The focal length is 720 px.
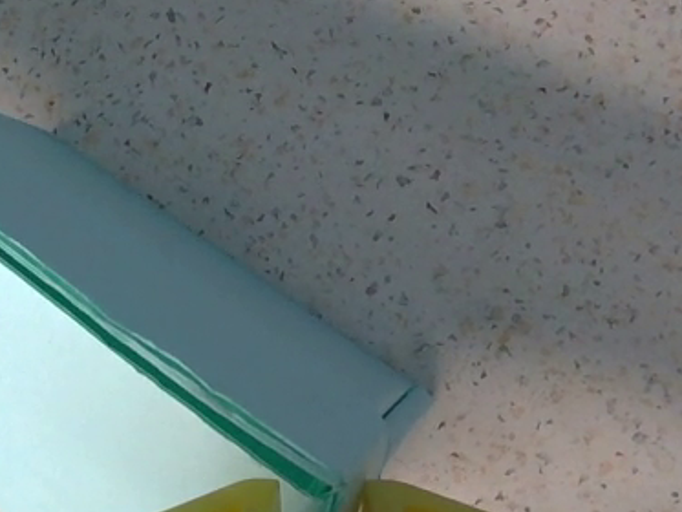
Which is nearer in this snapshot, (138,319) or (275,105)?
(138,319)

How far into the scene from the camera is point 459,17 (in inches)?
8.77

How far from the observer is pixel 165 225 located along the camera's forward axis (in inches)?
8.41

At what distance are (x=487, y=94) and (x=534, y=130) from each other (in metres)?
0.018

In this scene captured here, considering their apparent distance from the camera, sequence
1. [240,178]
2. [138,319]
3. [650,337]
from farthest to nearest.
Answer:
[240,178]
[650,337]
[138,319]

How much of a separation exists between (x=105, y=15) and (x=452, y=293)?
5.94 inches

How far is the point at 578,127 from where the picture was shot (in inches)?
8.39

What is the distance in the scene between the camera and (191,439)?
0.109 m

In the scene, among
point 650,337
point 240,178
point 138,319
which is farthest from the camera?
point 240,178

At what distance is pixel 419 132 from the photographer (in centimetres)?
22.0

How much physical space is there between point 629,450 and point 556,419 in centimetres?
2.1

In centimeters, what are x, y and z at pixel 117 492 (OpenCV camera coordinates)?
(-3.6, 3.8, 11.4)

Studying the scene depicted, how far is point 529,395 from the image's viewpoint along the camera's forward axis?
0.206 m

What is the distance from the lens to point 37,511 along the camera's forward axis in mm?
119

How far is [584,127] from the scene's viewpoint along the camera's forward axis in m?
0.213

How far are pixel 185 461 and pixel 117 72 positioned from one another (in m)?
0.168

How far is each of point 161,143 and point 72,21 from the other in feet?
0.190

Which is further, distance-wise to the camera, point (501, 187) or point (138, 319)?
point (501, 187)

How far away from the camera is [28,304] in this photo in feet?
0.384

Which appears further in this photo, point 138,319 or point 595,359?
point 595,359

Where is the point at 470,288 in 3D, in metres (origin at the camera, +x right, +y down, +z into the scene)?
(0.038, 0.009, 0.212)

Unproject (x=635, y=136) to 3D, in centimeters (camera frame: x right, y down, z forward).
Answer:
(8.5, -3.5, 21.0)

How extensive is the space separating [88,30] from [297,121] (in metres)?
0.083
